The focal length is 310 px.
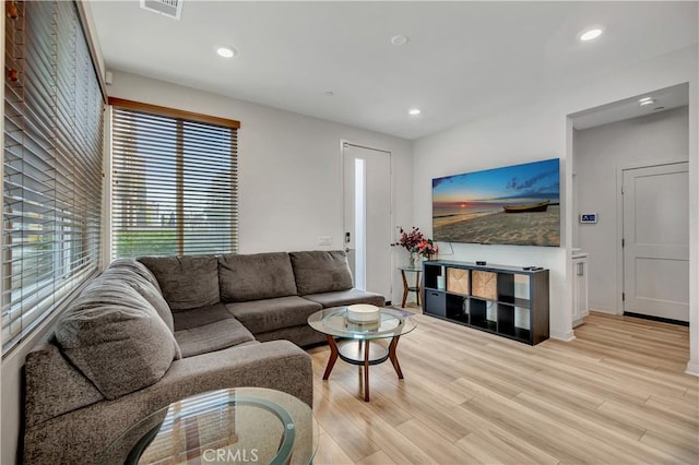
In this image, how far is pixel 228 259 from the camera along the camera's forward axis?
3.20m

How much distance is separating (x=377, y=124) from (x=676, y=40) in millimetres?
2891

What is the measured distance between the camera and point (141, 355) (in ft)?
3.73

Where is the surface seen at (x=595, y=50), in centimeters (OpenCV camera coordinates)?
(202, -149, 252)

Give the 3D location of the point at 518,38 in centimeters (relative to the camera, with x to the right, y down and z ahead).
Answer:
(129, -148, 235)

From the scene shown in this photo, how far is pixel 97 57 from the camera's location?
2.33 metres

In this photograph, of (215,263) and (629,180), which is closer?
(215,263)

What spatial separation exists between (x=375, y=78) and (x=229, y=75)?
4.54ft

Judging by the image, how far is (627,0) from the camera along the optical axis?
6.44ft

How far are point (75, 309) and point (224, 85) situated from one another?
8.79ft

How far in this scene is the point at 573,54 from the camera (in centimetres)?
256

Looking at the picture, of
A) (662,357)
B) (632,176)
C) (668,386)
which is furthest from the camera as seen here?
(632,176)

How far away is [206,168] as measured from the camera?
3.29m

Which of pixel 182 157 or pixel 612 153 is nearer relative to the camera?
pixel 182 157

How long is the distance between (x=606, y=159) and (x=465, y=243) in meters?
2.30

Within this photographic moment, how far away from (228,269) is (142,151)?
1401 mm

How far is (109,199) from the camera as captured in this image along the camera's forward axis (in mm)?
2791

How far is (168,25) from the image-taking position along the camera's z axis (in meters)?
2.20

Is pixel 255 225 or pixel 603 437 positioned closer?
pixel 603 437

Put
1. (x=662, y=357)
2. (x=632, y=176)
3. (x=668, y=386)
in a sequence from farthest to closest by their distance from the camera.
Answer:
(x=632, y=176) > (x=662, y=357) > (x=668, y=386)

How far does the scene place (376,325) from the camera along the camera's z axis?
2.25 metres

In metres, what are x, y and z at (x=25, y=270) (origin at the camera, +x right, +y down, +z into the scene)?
(-1.12, 0.13, 1.06)

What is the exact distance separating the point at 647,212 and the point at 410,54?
3.78 metres
